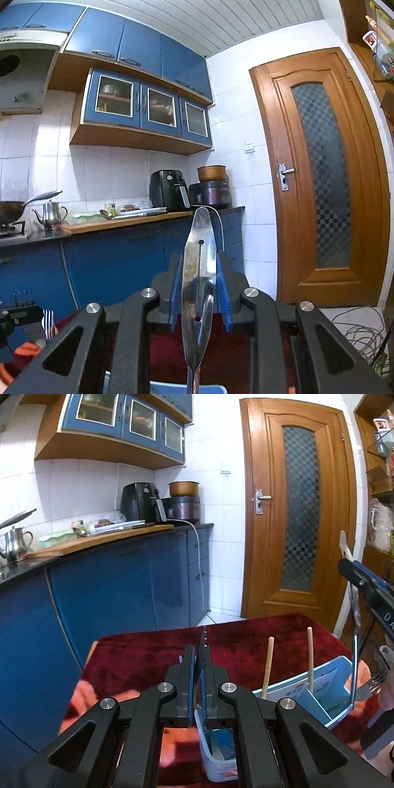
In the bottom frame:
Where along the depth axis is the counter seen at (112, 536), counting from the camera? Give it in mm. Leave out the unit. 558
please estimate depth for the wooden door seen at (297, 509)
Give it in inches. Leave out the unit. 42.7
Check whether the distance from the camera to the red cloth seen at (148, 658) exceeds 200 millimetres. yes
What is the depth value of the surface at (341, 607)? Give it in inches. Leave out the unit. 47.0
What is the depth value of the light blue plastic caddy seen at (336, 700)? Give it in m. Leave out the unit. 0.167
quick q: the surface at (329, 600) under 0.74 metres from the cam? no
